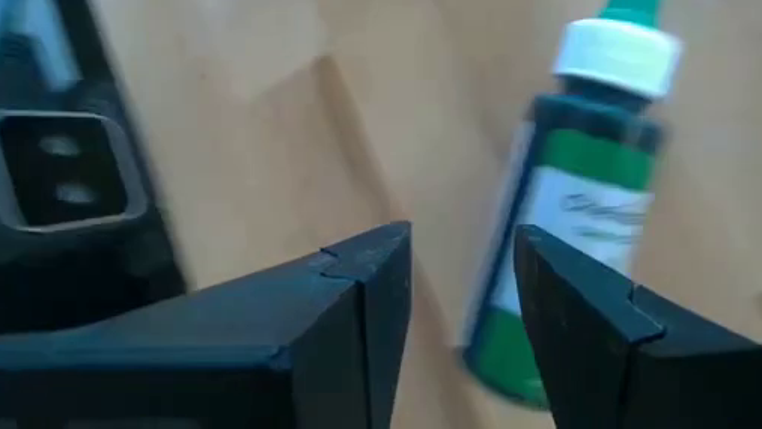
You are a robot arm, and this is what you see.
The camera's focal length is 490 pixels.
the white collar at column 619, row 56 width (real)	1.4 cm.
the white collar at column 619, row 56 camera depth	11.2 cm.
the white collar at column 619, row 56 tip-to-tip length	2.7 cm.
